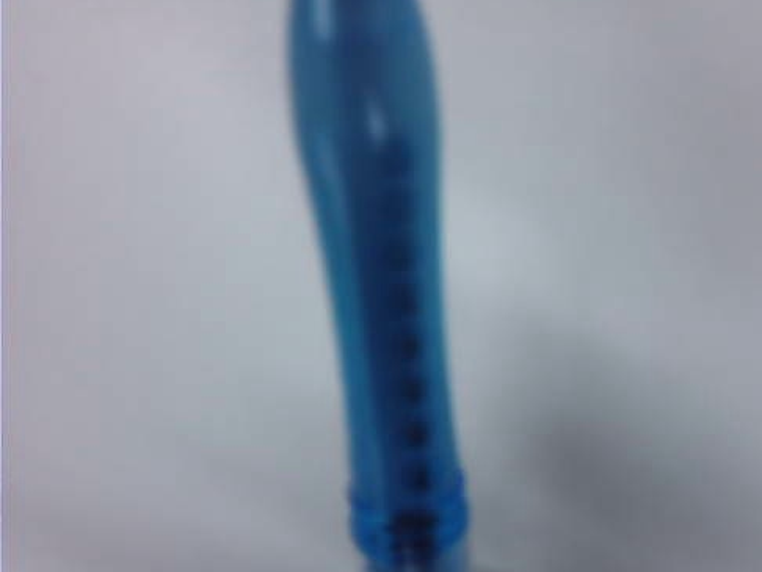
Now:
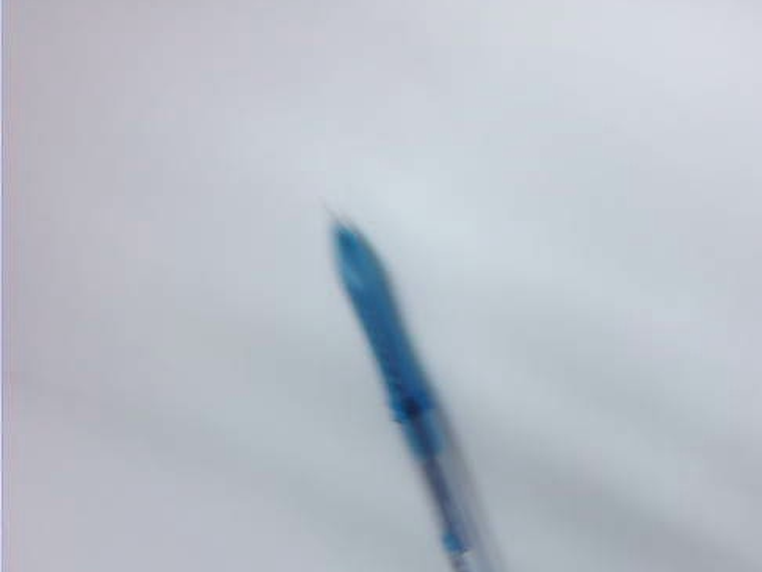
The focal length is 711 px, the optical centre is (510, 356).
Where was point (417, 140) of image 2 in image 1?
out of view
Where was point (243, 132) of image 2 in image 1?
out of view
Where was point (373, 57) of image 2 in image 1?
out of view
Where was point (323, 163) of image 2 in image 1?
out of view
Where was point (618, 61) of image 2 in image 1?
out of view
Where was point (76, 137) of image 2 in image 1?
out of view
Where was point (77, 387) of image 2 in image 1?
out of view
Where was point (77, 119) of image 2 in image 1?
out of view
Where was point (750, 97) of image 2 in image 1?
out of view
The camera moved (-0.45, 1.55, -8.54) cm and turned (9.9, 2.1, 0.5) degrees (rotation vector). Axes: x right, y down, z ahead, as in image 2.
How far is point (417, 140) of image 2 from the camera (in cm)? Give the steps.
Match in image 1: out of view, so can't triangulate
Estimated depth ≈ 17.8 cm
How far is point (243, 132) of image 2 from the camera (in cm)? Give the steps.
Match in image 1: out of view, so can't triangulate
Estimated depth ≈ 18.2 cm
